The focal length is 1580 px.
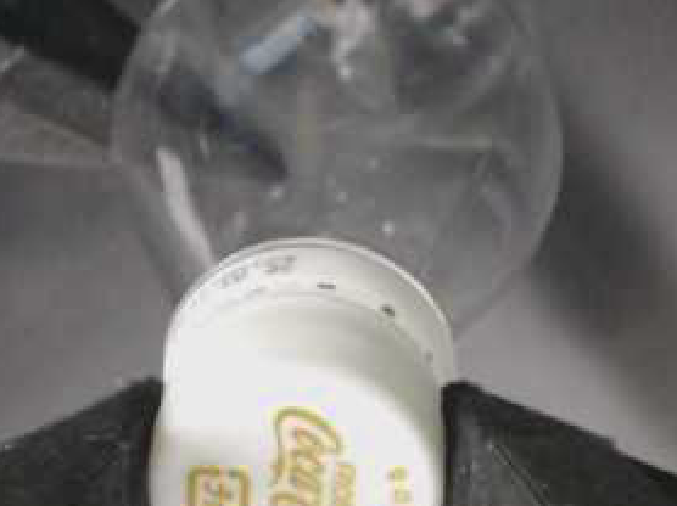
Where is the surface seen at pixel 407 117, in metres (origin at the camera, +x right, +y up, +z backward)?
(0.009, 0.018, -0.218)

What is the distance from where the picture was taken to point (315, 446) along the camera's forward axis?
0.514ft

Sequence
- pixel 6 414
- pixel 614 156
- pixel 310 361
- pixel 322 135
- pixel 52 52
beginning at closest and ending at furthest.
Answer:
pixel 310 361
pixel 322 135
pixel 52 52
pixel 614 156
pixel 6 414

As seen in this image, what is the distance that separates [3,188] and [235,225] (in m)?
0.171

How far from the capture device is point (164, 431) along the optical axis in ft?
0.518

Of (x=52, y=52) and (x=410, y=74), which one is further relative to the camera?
(x=52, y=52)

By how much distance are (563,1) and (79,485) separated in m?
0.242

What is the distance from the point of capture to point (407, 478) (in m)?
0.158

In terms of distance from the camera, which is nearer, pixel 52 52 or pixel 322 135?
pixel 322 135

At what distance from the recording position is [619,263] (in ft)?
1.206

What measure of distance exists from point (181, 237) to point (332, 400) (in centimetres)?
6.8

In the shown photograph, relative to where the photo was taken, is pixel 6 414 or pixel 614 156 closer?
pixel 614 156

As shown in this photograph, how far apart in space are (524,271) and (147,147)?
0.164 metres

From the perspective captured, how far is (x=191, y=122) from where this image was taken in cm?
22.0

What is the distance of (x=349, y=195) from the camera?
21.3 centimetres

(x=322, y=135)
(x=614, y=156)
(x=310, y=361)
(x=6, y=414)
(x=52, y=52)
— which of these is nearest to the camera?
(x=310, y=361)

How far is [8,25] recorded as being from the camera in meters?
0.247

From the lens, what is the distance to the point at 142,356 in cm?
38.8

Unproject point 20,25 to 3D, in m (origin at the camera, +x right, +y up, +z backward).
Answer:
(-0.050, 0.036, -0.251)

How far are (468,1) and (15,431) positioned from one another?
8.63 inches

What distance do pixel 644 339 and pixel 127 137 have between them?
0.184 meters

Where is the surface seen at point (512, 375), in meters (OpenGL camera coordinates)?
(0.042, -0.030, -0.383)

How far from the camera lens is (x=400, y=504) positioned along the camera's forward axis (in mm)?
159
